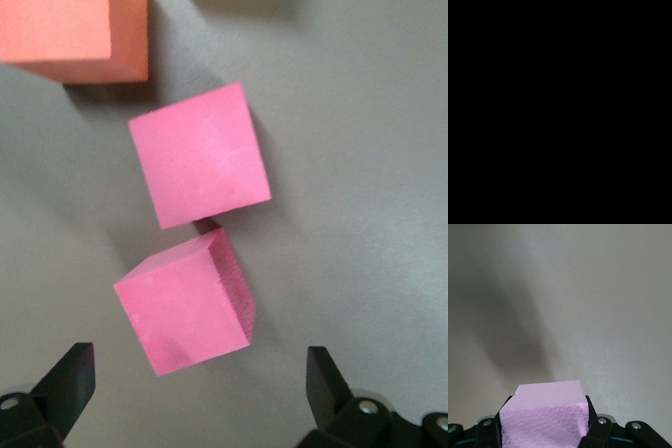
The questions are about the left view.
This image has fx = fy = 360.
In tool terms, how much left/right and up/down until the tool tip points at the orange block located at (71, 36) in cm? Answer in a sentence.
That's 6.7 cm to the left and 15.7 cm up.
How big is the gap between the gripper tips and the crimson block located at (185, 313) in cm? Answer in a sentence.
The crimson block located at (185, 313) is 4.2 cm away.
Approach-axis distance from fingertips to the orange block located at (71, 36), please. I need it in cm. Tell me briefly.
3.0 cm ahead.
